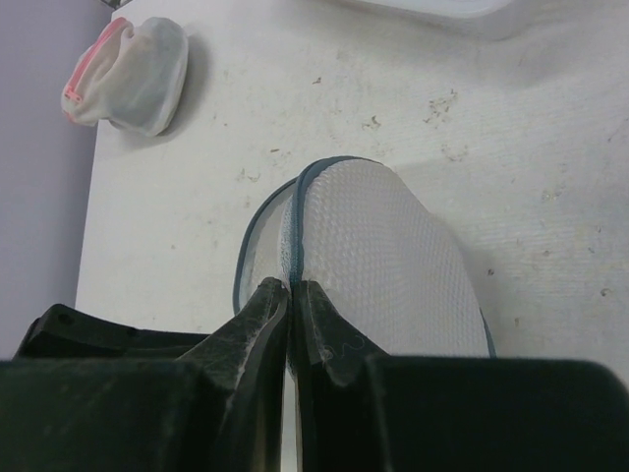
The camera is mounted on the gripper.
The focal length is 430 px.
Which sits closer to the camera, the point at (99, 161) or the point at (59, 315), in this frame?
The point at (59, 315)
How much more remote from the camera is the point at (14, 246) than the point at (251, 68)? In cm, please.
8.8 cm
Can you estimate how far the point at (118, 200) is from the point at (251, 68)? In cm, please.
29.7 cm
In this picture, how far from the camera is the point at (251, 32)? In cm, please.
56.1 cm
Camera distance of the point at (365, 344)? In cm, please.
8.8 cm
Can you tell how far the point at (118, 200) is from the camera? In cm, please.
65.7 cm
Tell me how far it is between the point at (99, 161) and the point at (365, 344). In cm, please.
73.5 cm
